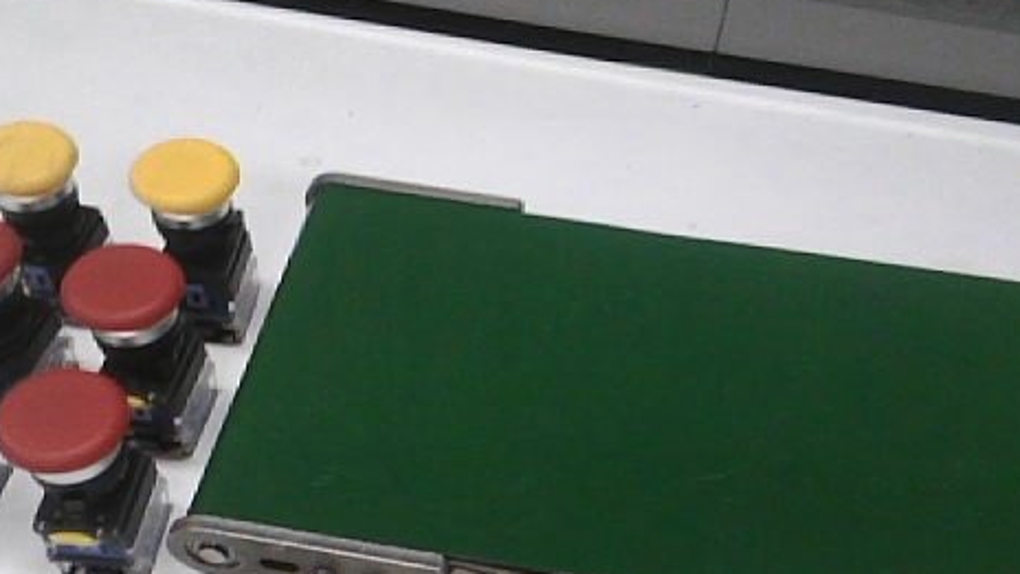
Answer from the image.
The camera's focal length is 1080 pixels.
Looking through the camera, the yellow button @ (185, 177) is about 38.8 cm away.
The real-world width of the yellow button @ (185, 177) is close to 3.8 cm.
